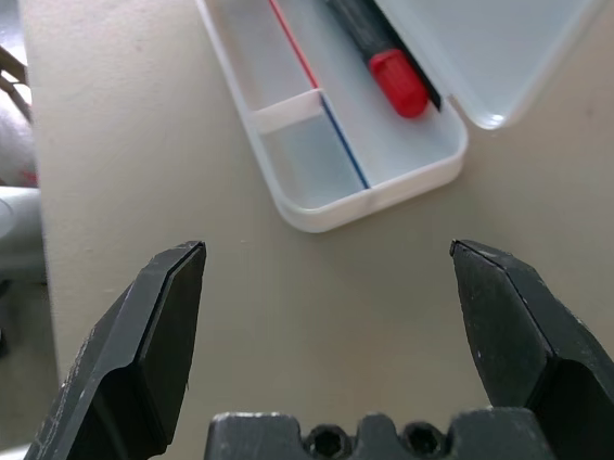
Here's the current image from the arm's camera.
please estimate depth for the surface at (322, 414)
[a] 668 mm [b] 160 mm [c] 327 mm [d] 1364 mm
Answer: b
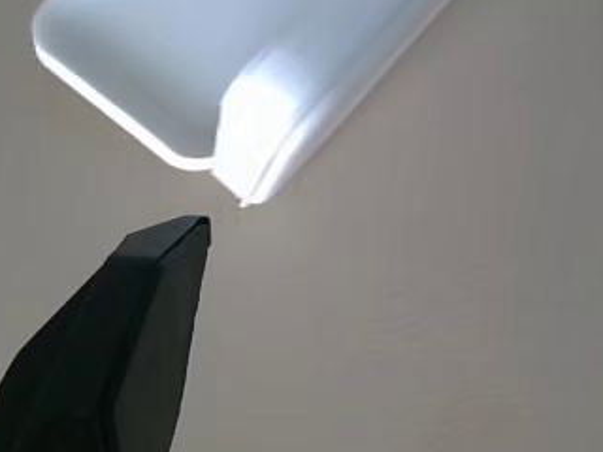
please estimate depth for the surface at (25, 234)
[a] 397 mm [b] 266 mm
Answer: b
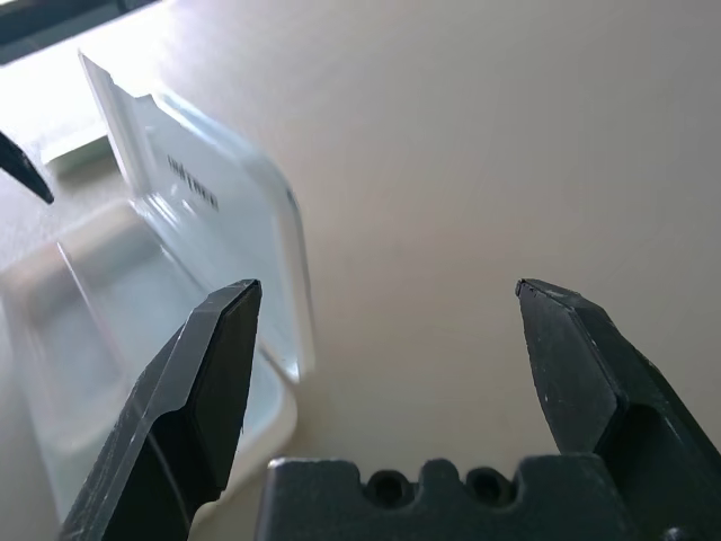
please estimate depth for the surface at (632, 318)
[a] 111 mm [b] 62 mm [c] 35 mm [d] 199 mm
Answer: d
